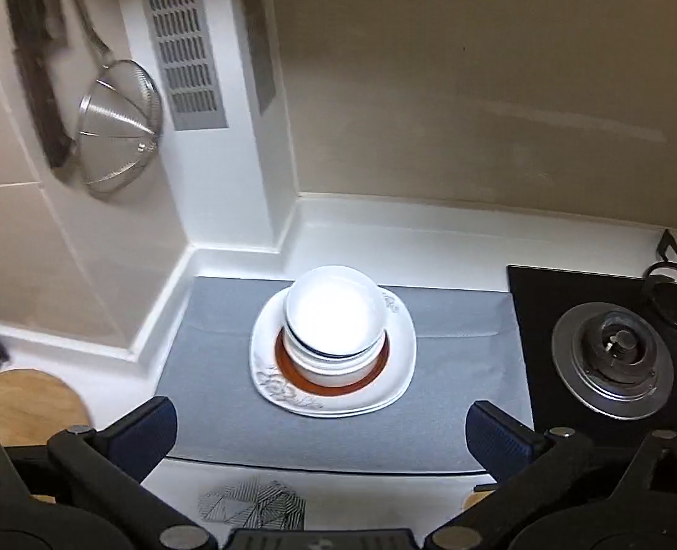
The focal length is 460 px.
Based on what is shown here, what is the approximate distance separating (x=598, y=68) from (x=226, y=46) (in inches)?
20.41

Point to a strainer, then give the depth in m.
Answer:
[120, 124], 0.445 m

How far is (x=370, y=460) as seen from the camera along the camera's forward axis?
0.51m

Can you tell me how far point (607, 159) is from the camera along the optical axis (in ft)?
2.14

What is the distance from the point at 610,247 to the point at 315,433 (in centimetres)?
61.4

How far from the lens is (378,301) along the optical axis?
1.843 feet

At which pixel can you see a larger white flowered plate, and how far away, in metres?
(398,381), 0.563 metres

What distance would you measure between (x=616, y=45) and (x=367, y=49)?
14.62 inches

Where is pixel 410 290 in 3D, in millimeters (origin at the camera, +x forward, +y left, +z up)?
(699, -109, -23)

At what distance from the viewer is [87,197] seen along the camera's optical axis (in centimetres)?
46.6

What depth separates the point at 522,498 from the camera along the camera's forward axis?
0.222 feet

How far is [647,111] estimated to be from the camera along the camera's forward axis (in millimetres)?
577

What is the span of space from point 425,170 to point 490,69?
8.00 inches

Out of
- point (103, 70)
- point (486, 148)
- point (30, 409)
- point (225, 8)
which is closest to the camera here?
point (103, 70)

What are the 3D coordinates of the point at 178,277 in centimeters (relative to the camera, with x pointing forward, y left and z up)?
(68.1, 24.4, -0.2)

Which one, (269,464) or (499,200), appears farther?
(499,200)

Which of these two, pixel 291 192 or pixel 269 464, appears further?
pixel 291 192

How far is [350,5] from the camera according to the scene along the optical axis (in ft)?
1.87

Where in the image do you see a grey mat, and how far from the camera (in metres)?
(458, 375), 0.582 metres

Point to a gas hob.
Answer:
[612,354]

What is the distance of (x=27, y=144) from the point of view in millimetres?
360

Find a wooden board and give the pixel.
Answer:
(29, 405)
